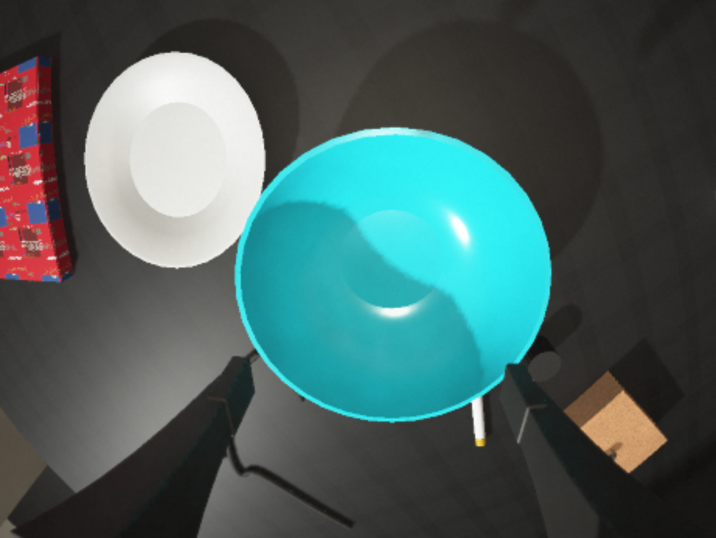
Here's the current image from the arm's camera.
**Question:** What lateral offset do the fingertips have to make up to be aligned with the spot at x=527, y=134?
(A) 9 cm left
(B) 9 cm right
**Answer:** B

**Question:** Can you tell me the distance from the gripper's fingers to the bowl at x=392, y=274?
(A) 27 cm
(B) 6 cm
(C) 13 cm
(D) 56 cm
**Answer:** C

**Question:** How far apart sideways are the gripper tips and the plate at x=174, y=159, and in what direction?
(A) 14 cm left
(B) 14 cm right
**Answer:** A

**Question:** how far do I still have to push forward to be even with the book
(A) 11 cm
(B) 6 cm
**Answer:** A

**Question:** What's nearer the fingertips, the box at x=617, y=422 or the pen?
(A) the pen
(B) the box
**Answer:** A

